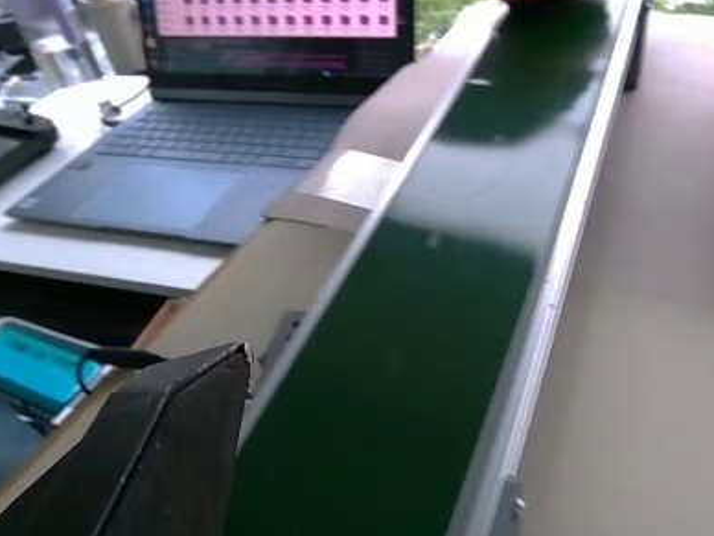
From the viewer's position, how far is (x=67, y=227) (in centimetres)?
71.6

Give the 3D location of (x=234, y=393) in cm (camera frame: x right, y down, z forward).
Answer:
(-1.7, 1.7, 10.0)

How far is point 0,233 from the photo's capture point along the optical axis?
738 mm

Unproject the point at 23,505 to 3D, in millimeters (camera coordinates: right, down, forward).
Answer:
(-30, 21, 66)

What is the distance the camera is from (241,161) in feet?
2.417

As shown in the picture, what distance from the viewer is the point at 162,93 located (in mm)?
904

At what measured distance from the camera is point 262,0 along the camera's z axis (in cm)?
81.4

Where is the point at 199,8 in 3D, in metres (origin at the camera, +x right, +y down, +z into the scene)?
(-0.171, -0.285, 0.850)

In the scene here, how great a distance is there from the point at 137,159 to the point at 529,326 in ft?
2.116

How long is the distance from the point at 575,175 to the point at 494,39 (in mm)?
209

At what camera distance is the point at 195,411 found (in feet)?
0.277

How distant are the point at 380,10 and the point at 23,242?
412 mm

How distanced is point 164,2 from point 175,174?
0.810 ft

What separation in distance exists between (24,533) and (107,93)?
964 mm

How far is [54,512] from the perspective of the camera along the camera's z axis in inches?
2.54

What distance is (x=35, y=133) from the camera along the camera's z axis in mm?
854

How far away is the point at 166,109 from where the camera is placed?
87.5cm

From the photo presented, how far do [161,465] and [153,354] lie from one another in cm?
28.6
